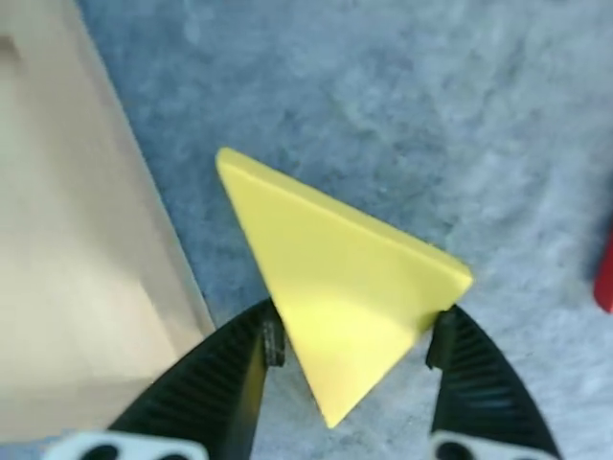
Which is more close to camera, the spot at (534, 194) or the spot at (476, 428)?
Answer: spot at (476, 428)
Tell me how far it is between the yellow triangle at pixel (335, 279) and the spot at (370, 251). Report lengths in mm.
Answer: 11
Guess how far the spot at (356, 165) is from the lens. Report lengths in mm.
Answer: 99
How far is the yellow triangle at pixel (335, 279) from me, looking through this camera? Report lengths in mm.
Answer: 106
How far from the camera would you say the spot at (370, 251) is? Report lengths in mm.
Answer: 102
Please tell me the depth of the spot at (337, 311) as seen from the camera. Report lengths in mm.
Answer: 110
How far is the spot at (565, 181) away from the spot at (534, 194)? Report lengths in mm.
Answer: 7
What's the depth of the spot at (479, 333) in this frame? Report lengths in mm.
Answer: 103
